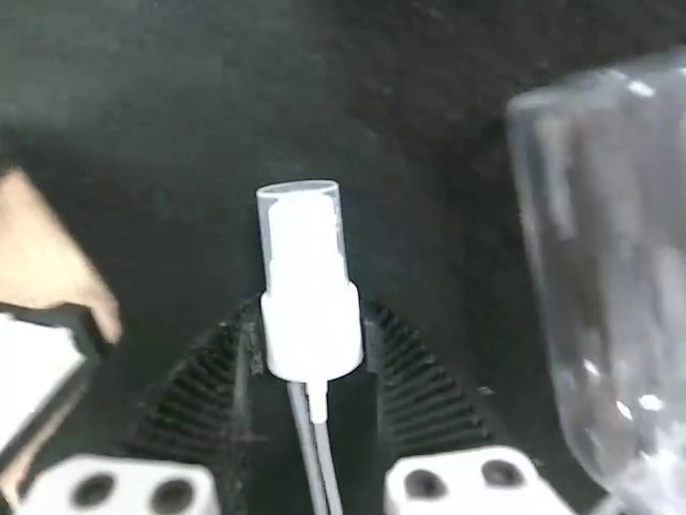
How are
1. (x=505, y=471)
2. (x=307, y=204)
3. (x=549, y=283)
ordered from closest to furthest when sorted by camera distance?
(x=505, y=471) → (x=307, y=204) → (x=549, y=283)

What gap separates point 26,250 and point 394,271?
92 mm

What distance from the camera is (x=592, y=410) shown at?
0.133 meters

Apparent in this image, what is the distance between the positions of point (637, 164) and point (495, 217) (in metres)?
0.035

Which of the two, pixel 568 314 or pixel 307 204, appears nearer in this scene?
pixel 307 204

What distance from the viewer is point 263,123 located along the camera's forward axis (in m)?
0.113

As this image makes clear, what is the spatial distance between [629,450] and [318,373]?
9.4cm

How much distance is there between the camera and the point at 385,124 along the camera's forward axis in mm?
114

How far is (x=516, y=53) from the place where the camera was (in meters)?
0.110

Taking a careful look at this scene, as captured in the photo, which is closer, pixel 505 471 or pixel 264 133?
pixel 505 471

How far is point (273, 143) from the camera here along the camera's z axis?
11.5cm

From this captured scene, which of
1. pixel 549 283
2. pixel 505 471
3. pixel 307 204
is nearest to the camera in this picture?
pixel 505 471

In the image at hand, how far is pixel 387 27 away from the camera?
0.108m

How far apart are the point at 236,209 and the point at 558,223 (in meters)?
0.079

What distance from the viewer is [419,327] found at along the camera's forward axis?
12.7 centimetres

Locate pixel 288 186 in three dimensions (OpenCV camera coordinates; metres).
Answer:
(-0.011, -0.015, 0.114)

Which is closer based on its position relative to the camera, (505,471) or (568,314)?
(505,471)

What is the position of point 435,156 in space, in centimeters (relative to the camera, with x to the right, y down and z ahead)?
(2.3, -2.3, 11.6)

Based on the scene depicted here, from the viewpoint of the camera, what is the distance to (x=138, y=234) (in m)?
0.120

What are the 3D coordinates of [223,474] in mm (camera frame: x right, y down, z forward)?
(-19, 38, 83)

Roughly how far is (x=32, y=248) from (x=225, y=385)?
0.210ft

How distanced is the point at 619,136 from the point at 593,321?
0.046 meters

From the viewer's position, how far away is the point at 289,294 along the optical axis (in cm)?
10.8
